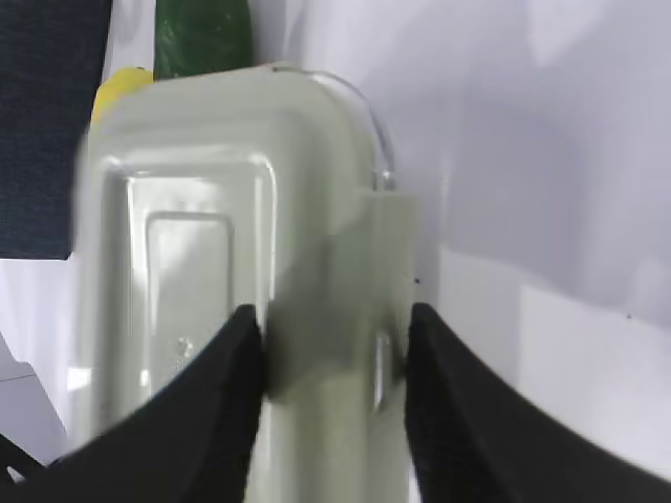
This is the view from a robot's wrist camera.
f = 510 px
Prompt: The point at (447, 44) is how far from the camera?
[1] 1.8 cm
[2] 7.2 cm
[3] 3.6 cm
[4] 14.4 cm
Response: [4] 14.4 cm

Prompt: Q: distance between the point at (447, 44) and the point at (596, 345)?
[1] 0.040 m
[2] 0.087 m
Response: [2] 0.087 m

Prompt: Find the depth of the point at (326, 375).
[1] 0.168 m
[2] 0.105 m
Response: [2] 0.105 m

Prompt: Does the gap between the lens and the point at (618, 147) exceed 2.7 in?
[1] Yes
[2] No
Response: [1] Yes

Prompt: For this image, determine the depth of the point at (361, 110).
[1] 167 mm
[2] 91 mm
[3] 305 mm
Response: [1] 167 mm

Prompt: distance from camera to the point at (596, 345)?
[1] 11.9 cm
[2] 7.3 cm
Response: [1] 11.9 cm

